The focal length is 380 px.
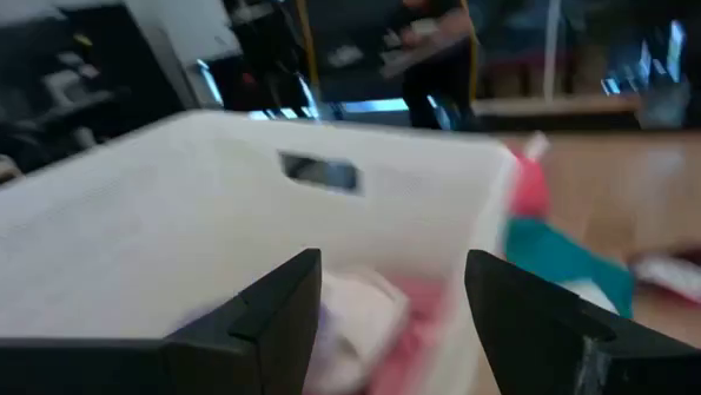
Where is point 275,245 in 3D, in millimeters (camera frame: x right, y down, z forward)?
(-75, 48, 376)

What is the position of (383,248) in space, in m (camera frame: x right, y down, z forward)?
(0.024, 0.038, 0.284)

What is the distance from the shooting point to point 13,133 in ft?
8.964

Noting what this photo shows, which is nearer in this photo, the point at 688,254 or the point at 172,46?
the point at 688,254

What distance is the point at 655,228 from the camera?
41.1cm

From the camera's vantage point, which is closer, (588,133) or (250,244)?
(250,244)

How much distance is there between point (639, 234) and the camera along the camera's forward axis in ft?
1.348

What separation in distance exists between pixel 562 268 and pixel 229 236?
13.46 inches

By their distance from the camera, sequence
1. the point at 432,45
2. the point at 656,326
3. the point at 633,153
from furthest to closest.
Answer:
the point at 432,45 → the point at 633,153 → the point at 656,326

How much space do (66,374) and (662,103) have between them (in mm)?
796

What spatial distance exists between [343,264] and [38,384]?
289 mm

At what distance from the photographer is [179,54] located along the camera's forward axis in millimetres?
3701

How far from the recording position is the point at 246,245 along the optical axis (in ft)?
1.305

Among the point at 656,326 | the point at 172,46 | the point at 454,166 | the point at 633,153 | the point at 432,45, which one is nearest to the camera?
the point at 454,166

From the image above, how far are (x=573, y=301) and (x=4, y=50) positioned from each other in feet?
12.620

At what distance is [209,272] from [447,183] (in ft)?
0.850

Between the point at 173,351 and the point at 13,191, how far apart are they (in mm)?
295

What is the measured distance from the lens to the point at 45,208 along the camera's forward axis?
0.264 meters

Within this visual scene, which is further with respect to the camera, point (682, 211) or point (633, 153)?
point (633, 153)

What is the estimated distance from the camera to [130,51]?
11.083 feet

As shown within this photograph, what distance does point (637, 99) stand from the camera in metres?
0.654

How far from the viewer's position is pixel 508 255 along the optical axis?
1.405 ft

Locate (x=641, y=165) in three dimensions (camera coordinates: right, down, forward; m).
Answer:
(0.395, -0.043, 0.514)
